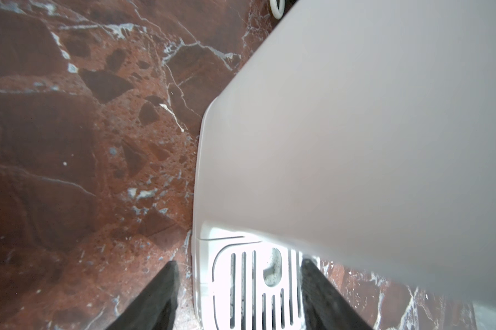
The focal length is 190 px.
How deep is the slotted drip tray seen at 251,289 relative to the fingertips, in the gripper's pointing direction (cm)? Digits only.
3.0

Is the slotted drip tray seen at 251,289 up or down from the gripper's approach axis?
down

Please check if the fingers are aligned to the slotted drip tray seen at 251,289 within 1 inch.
No

